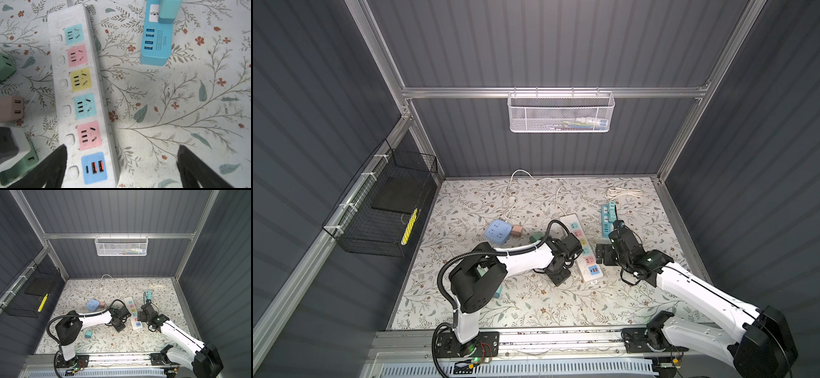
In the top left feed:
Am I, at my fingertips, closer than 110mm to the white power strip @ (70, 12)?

no

